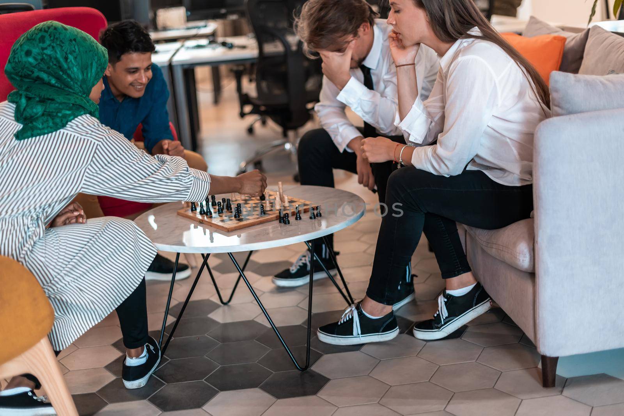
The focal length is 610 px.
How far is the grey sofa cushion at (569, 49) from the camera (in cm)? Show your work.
Edges: (522, 34), (584, 49)
True span: about 25.3 cm
Apparent span = sqrt((584 - 522)^2 + (49 - 34)^2) = 64 px
Depth = focal length * true span / apparent span = 610 * 25.3 / 64 = 241.1 cm
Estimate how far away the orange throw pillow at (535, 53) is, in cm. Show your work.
Edges: (501, 33), (548, 83)
True span: about 27.2 cm
Apparent span = sqrt((548 - 501)^2 + (83 - 33)^2) = 69 px
Depth = focal length * true span / apparent span = 610 * 27.2 / 69 = 240.5 cm
